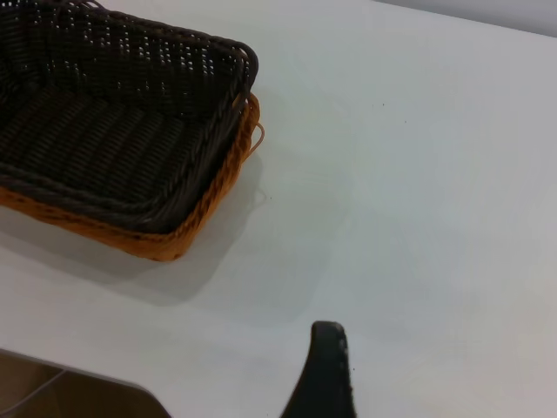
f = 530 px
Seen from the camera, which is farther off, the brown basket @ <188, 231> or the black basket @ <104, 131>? the black basket
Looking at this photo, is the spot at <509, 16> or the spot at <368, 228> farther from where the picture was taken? the spot at <509, 16>
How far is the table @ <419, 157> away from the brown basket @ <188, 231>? 0.303 m
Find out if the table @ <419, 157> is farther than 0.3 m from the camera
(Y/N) Y
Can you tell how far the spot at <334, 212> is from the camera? 0.561 m
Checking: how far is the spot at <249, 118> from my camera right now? 0.500 m
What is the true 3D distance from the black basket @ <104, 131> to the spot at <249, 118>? 0.161 m
